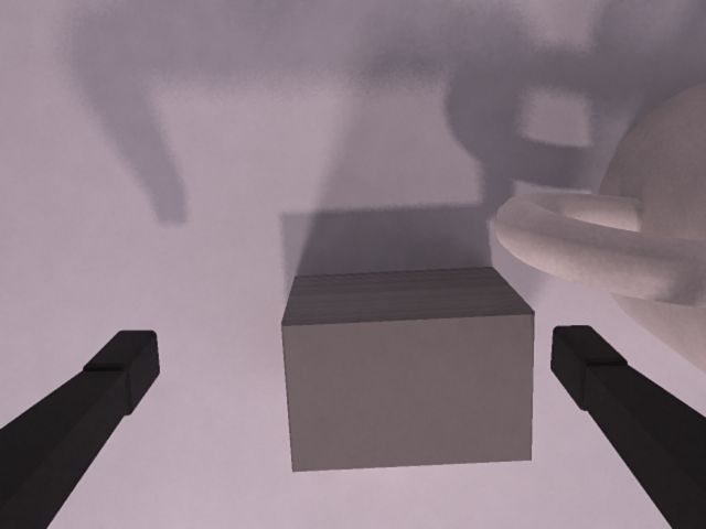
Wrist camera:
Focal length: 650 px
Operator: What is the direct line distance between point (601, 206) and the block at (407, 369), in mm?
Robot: About 56 mm.
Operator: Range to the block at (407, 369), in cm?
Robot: Its depth is about 14 cm.
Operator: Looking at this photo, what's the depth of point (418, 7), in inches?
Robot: Somewhere near 6 in.
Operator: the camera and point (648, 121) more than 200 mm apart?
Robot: No.
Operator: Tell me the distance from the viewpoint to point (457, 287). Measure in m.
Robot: Its depth is about 0.15 m.
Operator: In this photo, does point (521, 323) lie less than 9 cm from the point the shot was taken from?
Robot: No.
